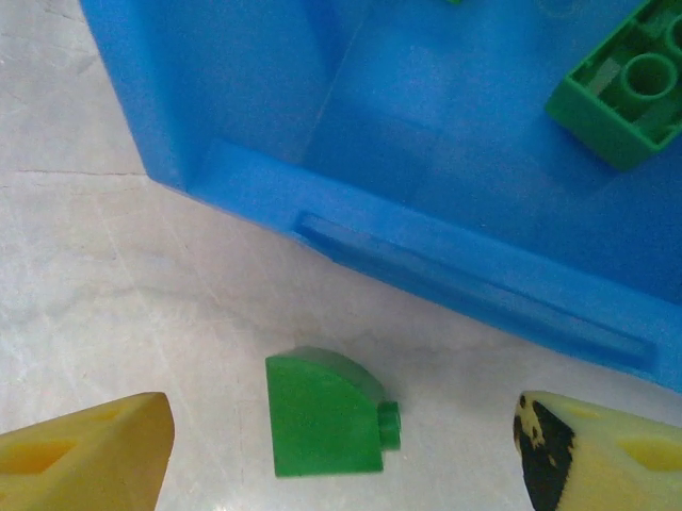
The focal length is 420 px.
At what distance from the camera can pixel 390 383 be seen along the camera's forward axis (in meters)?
0.137

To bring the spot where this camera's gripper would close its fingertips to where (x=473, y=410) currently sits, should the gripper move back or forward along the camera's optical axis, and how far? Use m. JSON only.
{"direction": "forward", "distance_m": 0.039}

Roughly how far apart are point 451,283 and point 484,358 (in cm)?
5.8

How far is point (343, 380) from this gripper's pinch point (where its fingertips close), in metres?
0.018

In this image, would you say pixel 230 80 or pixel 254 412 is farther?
pixel 254 412

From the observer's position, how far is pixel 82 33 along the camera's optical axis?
0.575 feet

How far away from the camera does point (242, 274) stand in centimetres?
15.0

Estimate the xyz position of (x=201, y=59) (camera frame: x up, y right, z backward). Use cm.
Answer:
(4.0, -2.7, -8.4)

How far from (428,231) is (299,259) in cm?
6.8

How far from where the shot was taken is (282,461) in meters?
0.111

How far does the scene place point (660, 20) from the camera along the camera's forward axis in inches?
4.60

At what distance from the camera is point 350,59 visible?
0.151 m

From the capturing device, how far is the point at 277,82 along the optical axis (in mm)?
114

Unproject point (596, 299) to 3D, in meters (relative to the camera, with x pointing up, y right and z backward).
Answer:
(-0.008, 0.050, -0.080)

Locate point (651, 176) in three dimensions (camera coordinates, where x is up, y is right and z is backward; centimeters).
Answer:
(2.5, 9.8, -12.9)

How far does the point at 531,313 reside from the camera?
0.276 ft

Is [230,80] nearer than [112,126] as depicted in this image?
Yes

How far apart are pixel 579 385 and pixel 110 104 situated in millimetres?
199

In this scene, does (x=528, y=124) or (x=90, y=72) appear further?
(x=90, y=72)

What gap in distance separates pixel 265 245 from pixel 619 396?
0.123 metres

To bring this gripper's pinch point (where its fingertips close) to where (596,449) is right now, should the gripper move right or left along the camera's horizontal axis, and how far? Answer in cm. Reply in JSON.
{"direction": "right", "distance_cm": 3.9}

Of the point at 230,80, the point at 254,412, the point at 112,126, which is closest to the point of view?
the point at 230,80

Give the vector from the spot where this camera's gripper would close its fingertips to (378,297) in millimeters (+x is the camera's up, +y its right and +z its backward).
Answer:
(21, 13, -48)

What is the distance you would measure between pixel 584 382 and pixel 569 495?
6.6 centimetres

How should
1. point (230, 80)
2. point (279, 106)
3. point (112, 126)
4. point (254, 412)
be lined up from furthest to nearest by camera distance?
point (112, 126) → point (254, 412) → point (279, 106) → point (230, 80)

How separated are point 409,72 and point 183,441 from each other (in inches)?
5.99

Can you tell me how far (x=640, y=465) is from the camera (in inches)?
2.39
